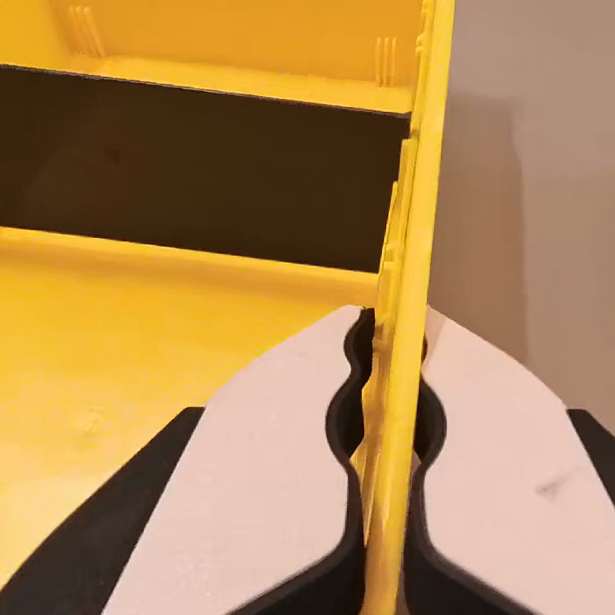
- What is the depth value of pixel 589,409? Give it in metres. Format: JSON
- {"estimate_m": 0.199}
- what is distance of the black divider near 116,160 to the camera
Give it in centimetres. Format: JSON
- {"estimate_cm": 21.1}
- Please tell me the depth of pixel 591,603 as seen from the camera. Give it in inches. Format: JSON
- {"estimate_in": 2.3}
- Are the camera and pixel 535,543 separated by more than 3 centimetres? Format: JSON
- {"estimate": true}
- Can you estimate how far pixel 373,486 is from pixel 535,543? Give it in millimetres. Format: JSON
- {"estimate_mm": 37}
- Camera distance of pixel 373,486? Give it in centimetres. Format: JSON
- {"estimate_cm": 10.0}
